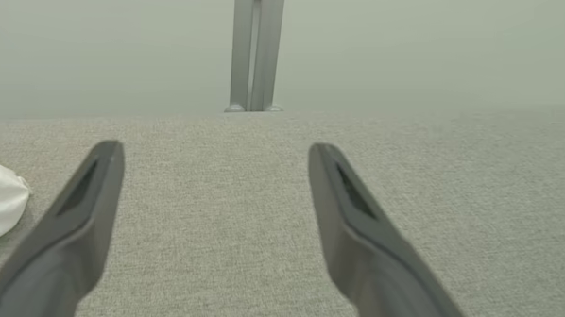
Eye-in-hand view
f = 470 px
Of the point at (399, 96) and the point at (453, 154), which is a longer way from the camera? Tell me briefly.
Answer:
The point at (399, 96).
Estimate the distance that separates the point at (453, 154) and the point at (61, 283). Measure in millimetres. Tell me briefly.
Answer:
Around 427 millimeters.
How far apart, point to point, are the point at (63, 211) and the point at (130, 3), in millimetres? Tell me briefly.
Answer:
The distance is about 684 millimeters.
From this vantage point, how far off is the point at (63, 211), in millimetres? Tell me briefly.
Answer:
Looks like 79 millimeters.
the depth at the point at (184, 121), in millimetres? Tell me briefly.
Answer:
Depth: 469 millimeters.
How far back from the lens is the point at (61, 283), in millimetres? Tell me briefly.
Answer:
69 millimeters, roughly.
